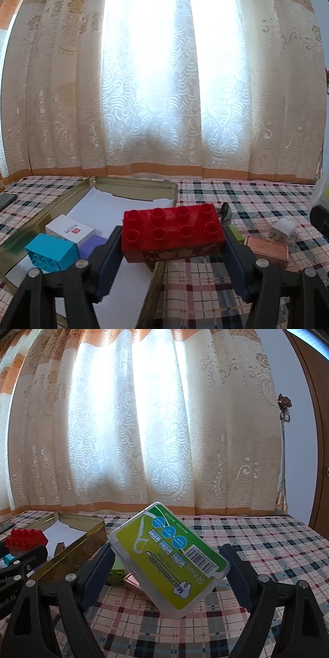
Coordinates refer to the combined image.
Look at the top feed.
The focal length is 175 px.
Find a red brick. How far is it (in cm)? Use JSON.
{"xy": [173, 232], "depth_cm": 9.9}
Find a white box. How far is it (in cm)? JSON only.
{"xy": [69, 232], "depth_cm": 20.7}
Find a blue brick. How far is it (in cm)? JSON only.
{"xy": [51, 252], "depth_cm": 15.8}
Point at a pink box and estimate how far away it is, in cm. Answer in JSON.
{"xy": [267, 247], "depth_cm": 21.4}
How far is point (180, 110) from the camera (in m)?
0.419
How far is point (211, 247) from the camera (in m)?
0.096
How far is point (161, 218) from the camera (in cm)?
10.4
